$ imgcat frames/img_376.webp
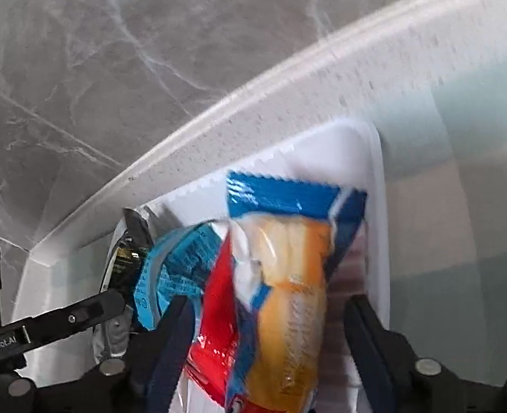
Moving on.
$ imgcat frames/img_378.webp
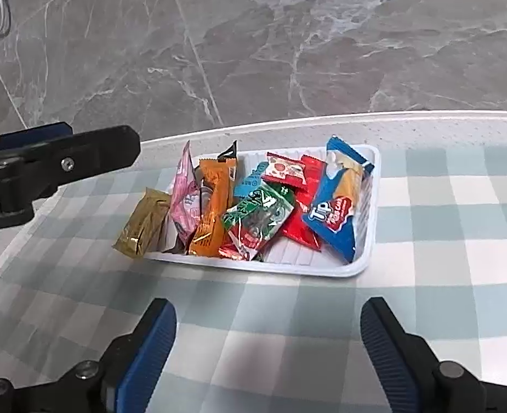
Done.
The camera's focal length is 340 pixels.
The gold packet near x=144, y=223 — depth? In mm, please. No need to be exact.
364

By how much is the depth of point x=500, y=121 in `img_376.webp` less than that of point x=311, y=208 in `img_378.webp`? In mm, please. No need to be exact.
155

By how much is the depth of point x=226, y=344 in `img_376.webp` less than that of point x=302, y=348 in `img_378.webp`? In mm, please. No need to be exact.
111

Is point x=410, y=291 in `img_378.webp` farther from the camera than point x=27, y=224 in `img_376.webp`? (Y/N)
N

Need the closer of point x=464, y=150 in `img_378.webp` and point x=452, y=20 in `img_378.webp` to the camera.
point x=452, y=20 in `img_378.webp`

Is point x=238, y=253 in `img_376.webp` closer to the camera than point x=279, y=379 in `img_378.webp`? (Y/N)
Y

